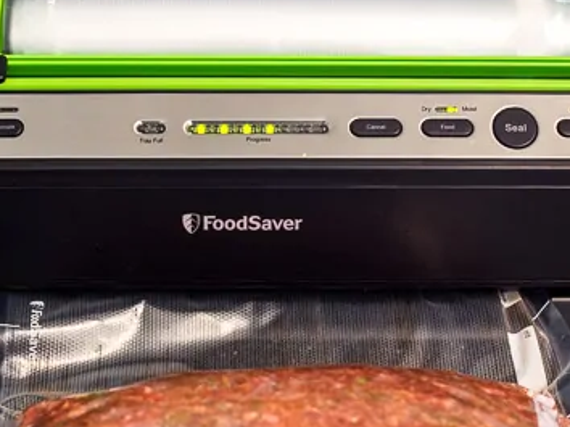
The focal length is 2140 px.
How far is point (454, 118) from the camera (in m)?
1.012
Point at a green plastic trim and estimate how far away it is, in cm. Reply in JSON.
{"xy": [313, 68], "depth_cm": 103.3}
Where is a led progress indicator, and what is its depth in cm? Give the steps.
Location: (256, 128)
Opposite edges: (185, 128), (329, 128)
Apparent span = 329 - 185 = 144 px
Physical span ≈ 6.8 cm
Depth = focal length * physical span / apparent span = 2140 * 6.8 / 144 = 101.1 cm
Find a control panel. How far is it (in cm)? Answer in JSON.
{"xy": [279, 131], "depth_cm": 101.4}
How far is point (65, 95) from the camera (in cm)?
101.9
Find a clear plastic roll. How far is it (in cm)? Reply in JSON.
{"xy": [289, 10], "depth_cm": 104.5}
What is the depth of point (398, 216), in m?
1.011
